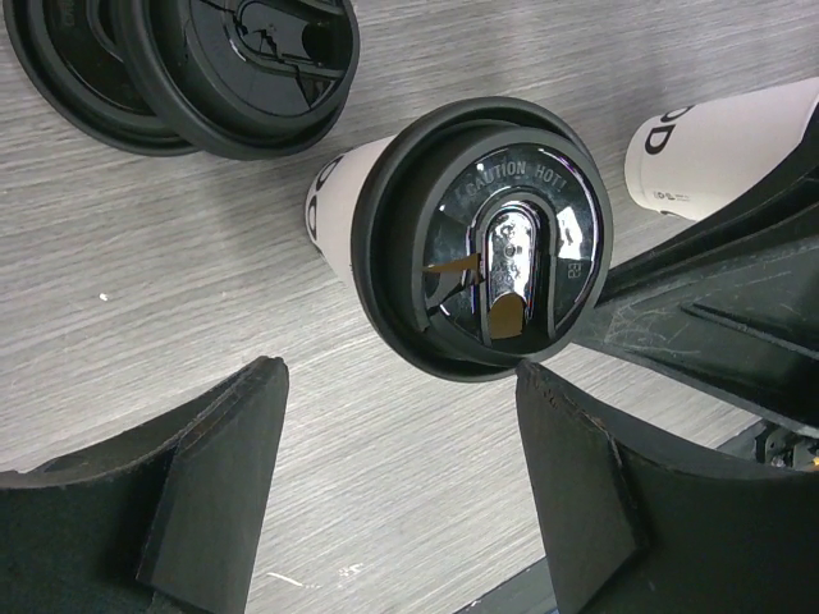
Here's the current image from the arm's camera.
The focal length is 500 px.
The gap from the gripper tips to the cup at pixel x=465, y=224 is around 0.047 m.
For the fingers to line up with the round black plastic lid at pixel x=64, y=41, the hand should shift 0.116 m left.
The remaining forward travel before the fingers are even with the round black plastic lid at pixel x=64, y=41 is 0.102 m.
